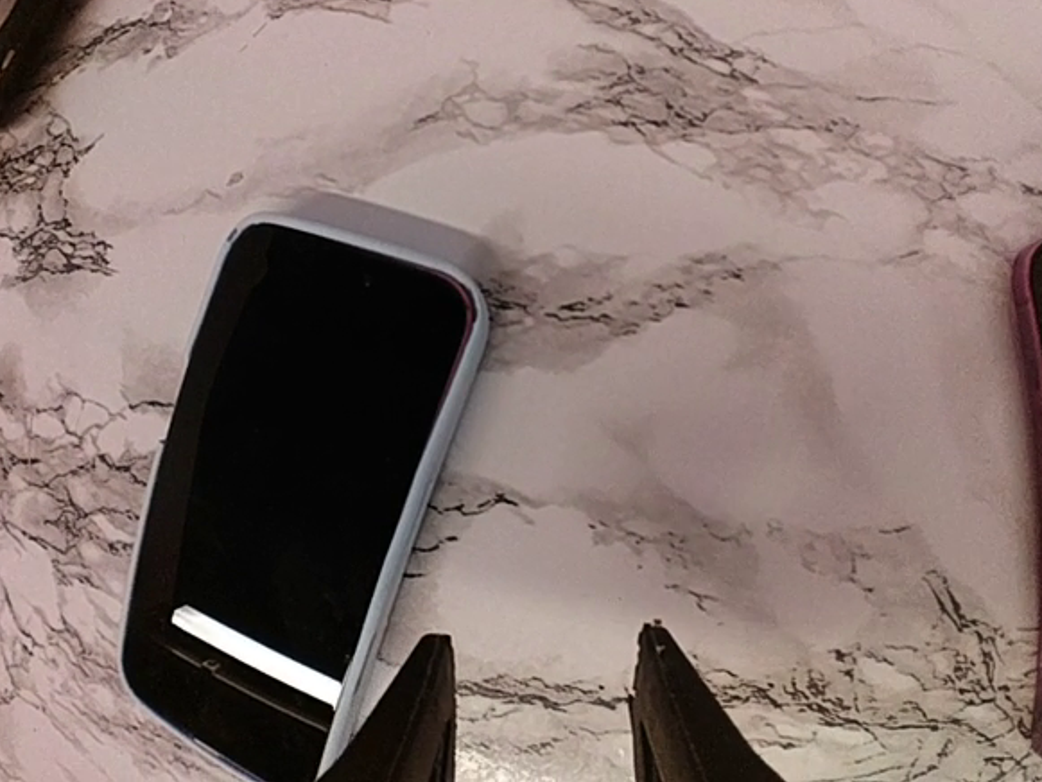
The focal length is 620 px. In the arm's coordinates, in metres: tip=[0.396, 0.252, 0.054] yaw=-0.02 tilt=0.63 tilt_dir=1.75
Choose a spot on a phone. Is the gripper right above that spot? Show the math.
Phone: pixel (339, 345)
Spot straight below the gripper: (569, 601)
Error right in the image ≈ -0.051 m
Error up in the image ≈ 0.060 m
Image right, in the arm's axes = (cos(yaw), sin(yaw)) = (cos(-0.02), sin(-0.02)) = (1.000, -0.020)
Image up, in the arm's axes = (-sin(yaw), cos(yaw)) = (0.020, 1.000)
Move = error right × image right + error up × image up = -0.051 × (1.000, -0.020) + 0.060 × (0.020, 1.000) = (-0.050, 0.061) m
Goal = tip + move = (0.396, 0.252) + (-0.050, 0.061) = (0.346, 0.313) m
Distance to move = √((-0.050)² + 0.061²) = 0.079 m
Lined up (within 0.02 m)? 0.079 ≥ 0.02, so no
